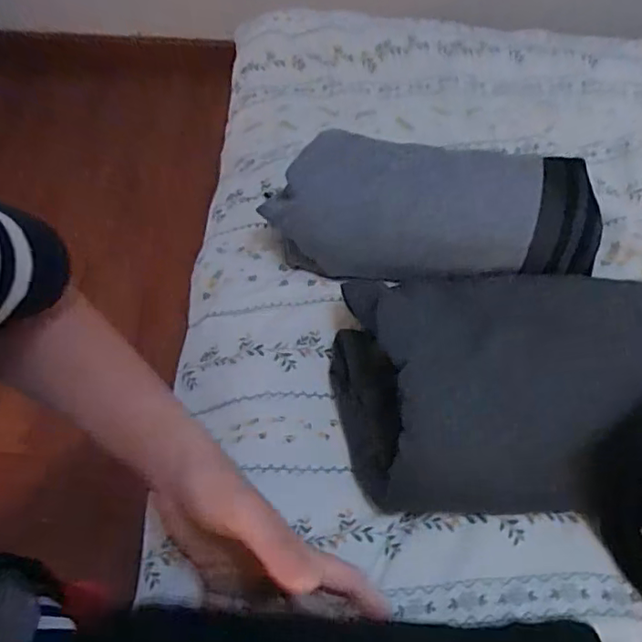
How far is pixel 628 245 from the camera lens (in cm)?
55.0

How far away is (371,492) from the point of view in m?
0.412

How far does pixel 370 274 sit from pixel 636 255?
25.5 cm

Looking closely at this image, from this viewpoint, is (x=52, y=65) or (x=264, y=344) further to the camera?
(x=52, y=65)

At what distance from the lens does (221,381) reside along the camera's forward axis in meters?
0.475

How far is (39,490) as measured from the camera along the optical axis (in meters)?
0.592

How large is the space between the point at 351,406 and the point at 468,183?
219 mm

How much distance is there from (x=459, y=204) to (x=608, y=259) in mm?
170

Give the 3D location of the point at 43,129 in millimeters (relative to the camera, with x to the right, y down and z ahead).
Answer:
(-639, -442, 1307)

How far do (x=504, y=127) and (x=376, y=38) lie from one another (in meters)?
0.212

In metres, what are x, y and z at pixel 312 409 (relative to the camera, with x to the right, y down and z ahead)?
(-0.007, 0.070, 0.448)

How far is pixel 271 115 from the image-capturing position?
2.192 ft

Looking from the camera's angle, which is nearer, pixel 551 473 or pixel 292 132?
pixel 551 473

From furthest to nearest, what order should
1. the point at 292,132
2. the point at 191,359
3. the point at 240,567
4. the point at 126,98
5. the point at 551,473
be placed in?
1. the point at 126,98
2. the point at 292,132
3. the point at 191,359
4. the point at 551,473
5. the point at 240,567

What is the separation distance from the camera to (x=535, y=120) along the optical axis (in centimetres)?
63.5

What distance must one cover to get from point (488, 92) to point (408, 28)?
15.2 cm

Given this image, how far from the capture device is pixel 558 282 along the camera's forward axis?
467 millimetres

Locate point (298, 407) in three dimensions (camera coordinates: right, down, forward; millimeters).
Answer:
(-18, 68, 447)

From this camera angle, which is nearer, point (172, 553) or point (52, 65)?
point (172, 553)

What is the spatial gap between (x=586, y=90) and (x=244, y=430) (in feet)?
1.853

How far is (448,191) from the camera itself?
49.3cm

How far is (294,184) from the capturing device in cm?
49.1

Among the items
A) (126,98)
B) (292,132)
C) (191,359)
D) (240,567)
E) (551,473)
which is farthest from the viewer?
(126,98)
